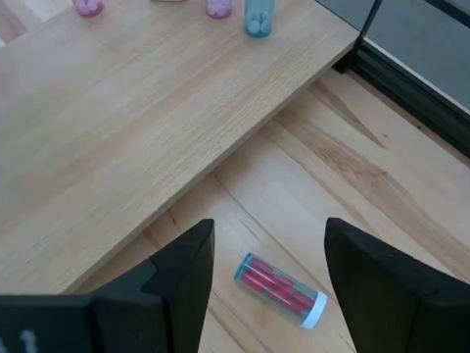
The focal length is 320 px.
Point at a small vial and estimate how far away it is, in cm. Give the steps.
Location: (301, 302)
Edges: (238, 268), (321, 314)
Size in the image = √((321 - 238)² + (314 - 268)²) = 95 px
Physical size ≈ 6.4 cm
Distance = focal length · physical size / size in the image = 320 · 6.4 / 95 = 21.6 cm
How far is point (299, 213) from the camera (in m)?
0.258
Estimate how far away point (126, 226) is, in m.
0.207
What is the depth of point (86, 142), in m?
0.228
